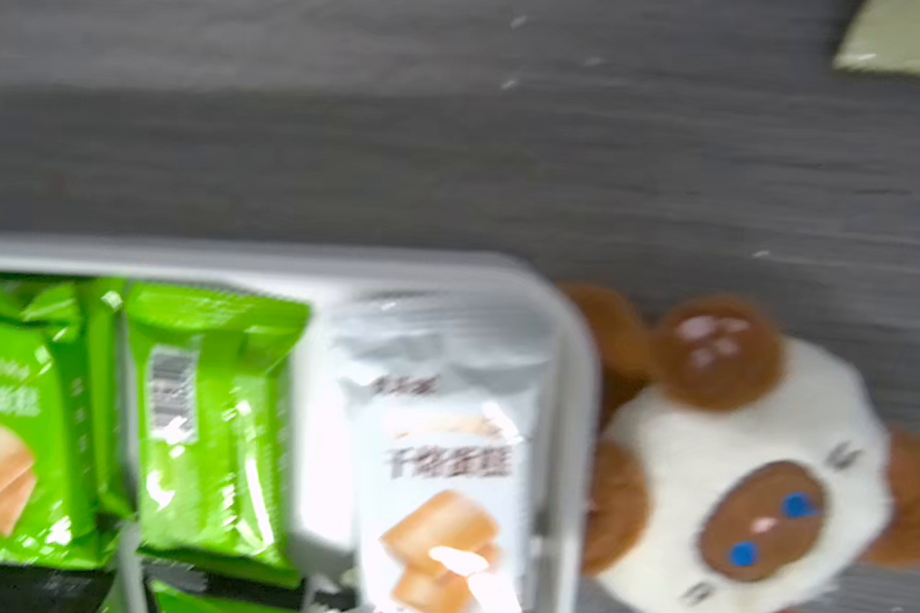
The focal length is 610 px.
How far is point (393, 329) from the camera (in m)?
0.157
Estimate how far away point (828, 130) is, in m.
0.152
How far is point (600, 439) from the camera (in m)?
0.153
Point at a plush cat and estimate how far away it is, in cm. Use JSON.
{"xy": [756, 481], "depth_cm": 13.8}
